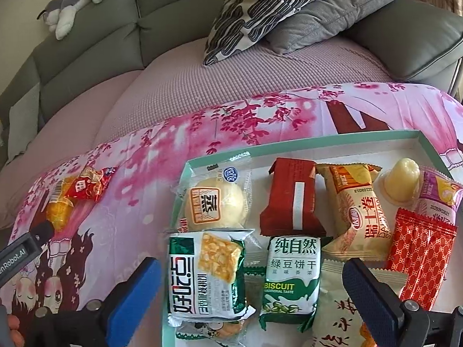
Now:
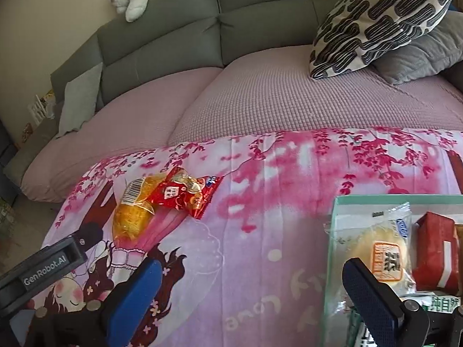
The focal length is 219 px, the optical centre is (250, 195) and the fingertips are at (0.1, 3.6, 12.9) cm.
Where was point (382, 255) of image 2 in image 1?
[199, 198]
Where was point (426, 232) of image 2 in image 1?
[274, 177]
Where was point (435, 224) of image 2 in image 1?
[284, 168]
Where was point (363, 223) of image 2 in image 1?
[197, 176]
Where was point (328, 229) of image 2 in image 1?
[174, 188]
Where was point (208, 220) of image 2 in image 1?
[109, 202]
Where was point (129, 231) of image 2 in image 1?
[56, 223]
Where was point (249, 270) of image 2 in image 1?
[131, 235]
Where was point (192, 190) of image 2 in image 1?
[93, 180]
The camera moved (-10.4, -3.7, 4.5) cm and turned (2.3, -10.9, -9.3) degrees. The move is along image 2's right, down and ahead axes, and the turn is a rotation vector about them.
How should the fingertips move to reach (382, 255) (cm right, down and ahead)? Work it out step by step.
In image 1: (199, 198)
Lens distortion: too large to triangulate
Estimated depth: about 13.3 cm
Right of the camera: about 9.6 cm
Down from the camera: about 4.4 cm
Offset = (right, down, depth) - fingertips = (9.6, 4.4, 13.3) - (0.1, 3.6, 12.9) = (9.5, 0.8, 0.4) cm
Between the fingers? no
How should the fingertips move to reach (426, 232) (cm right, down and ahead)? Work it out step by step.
In image 1: (274, 177)
Lens distortion: too large to triangulate
Estimated depth: about 15.4 cm
Right of the camera: about 16.5 cm
Down from the camera: about 3.5 cm
Offset = (right, down, depth) - fingertips = (16.5, 3.5, 15.4) - (0.1, 3.6, 12.9) = (16.4, -0.1, 2.5) cm
Between the fingers? no
